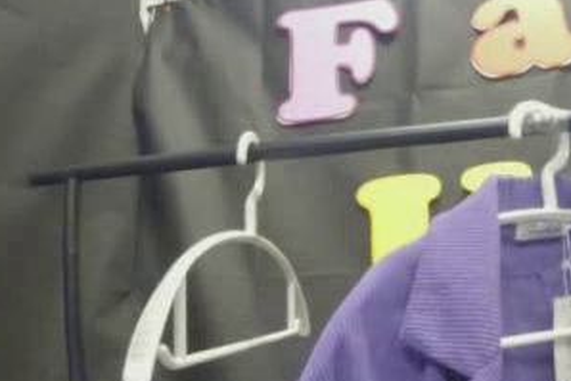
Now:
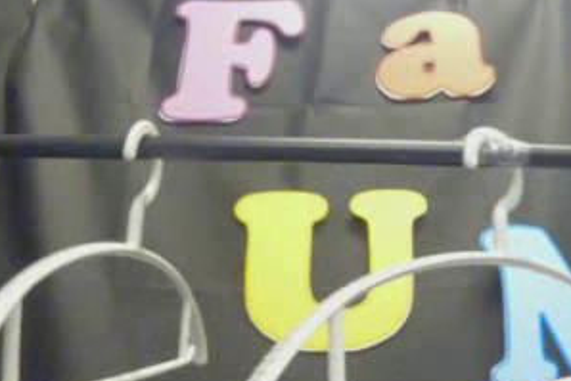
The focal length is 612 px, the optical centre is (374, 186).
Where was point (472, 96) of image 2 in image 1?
[563, 66]
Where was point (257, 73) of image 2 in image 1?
[361, 70]
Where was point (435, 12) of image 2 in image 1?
out of view
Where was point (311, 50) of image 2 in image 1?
[407, 42]
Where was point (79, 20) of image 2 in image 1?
[190, 43]
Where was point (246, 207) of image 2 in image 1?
[366, 193]
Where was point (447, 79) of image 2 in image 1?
[538, 52]
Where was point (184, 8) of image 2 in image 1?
[285, 19]
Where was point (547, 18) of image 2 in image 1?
out of view
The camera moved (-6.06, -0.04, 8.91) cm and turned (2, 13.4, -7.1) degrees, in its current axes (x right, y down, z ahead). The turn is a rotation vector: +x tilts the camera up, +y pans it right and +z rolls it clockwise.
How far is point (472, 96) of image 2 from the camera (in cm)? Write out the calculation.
Match in image 1: (563, 66)
Lens distortion: too large to triangulate
Estimated depth ≈ 122.3 cm
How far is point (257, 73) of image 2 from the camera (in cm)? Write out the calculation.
Match in image 1: (361, 70)
Lens distortion: too large to triangulate
Estimated depth ≈ 124.9 cm
